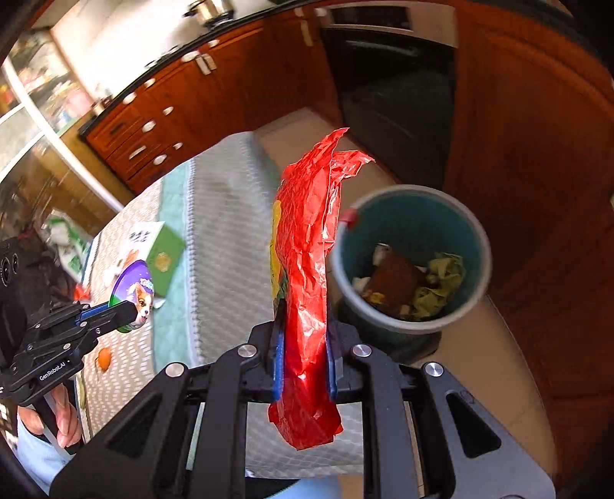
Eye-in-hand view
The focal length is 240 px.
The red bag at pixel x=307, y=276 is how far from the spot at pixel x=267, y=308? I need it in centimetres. Roughly 17.2 cm.
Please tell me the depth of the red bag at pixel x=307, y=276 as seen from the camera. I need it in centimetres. Roughly 8.9 cm.
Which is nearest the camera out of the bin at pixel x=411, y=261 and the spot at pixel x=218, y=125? Closer: the bin at pixel x=411, y=261
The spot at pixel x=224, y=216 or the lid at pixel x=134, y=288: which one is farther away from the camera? The spot at pixel x=224, y=216 is more distant.
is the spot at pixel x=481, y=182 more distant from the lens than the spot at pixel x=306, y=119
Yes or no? No
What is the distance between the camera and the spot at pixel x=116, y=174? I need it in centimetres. Depth: 111.7 cm.
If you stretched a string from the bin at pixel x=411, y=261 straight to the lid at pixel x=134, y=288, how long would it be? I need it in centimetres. 43.1 cm or so.
